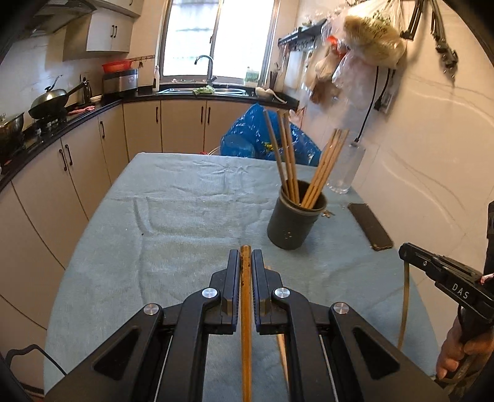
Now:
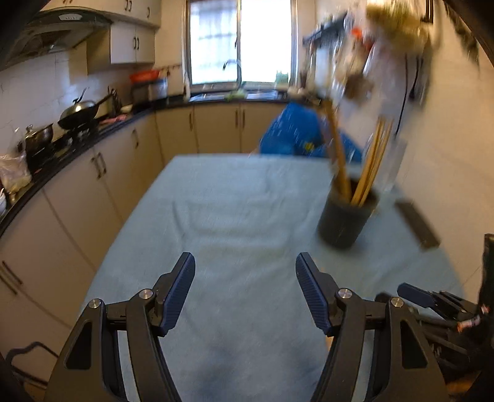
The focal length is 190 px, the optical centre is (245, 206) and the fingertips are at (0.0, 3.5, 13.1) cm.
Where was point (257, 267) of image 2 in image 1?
[209, 264]
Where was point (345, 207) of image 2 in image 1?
[294, 210]
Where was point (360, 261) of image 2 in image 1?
[308, 261]
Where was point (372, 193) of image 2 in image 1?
[321, 197]
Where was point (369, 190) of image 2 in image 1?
[319, 194]
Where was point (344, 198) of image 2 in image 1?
[293, 201]
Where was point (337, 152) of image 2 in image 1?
[289, 158]
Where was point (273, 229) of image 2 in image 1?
[226, 228]
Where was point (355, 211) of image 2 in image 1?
[304, 214]
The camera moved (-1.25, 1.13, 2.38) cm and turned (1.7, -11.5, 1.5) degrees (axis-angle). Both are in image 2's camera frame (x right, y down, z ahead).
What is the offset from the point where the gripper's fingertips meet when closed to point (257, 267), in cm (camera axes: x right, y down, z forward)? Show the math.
In image 1: (209, 264)
Lens distortion: small
Corrected for the turn = (209, 264) rotated by (-1.7, 11.5, -1.5) degrees = (249, 270)
Parallax in x = 249 − 257 = -8 px, too small to triangulate
Depth by eye ≈ 26.2 cm
Right of the camera ≈ 1.6 cm
Down from the camera ≈ 8.8 cm
From the fingertips = (right, down, depth) − fingertips = (1.6, 8.8, 26.2) − (0.0, 3.5, 13.1) = (1.6, 5.3, 13.1) cm
If I closed now, would that point be between the fingertips? no
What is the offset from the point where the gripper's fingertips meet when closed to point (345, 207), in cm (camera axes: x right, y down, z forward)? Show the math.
In image 1: (294, 210)
Lens distortion: too large to triangulate
Depth by eye ≈ 23.6 cm
Right of the camera ≈ 13.7 cm
Down from the camera ≈ 0.2 cm
From the fingertips = (right, down, depth) − fingertips = (13.7, 0.2, 23.6) − (0.0, 3.5, 13.1) = (13.7, -3.3, 10.5) cm
If I closed now, would that point be between the fingertips? no
